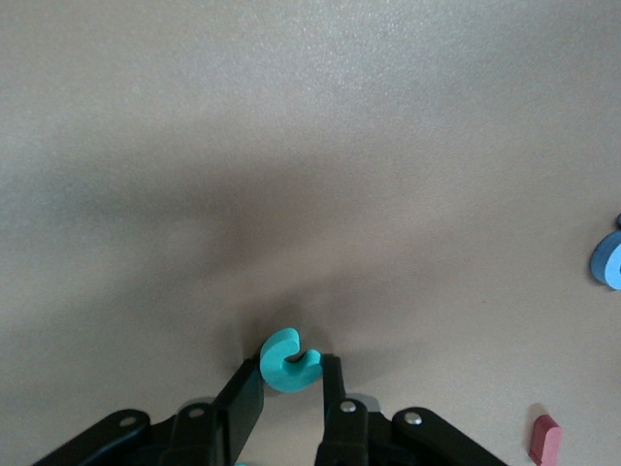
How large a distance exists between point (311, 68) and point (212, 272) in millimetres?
81

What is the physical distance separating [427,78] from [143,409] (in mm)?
171

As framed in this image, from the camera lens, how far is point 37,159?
12.3 cm

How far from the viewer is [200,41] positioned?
118 millimetres

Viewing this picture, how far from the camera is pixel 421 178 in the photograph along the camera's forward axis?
14.1cm

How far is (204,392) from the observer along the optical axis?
0.514 feet

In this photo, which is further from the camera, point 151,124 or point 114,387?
point 114,387

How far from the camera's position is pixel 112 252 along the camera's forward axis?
0.443ft

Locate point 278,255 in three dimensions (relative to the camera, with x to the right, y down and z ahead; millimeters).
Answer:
(-13, 7, 143)

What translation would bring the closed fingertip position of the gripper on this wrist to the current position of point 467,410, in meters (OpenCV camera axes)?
(0.083, 0.020, 0.013)

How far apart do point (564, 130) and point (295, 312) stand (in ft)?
0.412

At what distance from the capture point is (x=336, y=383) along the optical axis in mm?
135

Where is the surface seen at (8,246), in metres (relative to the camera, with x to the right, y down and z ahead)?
(-0.106, 0.003, 0.130)

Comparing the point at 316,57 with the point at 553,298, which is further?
the point at 553,298

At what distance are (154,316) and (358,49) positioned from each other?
122 mm

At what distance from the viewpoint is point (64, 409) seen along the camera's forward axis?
0.496ft

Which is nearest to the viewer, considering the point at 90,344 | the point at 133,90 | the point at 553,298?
the point at 133,90

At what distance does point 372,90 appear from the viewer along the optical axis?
13.0 cm

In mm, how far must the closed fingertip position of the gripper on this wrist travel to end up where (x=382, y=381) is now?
41

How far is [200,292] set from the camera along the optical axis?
14.4cm

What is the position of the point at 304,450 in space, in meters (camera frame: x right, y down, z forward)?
(-0.004, 0.099, 0.173)

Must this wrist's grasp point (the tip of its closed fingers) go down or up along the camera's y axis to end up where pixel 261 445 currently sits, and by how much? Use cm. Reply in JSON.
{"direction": "down", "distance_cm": 3.2}

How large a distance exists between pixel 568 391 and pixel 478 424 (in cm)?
4.7

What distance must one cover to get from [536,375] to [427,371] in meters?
0.055

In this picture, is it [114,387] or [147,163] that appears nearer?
[147,163]

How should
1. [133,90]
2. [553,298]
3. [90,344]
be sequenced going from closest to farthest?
[133,90], [90,344], [553,298]

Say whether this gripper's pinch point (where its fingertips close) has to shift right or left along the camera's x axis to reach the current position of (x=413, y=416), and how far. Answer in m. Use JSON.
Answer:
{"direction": "right", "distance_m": 0.039}
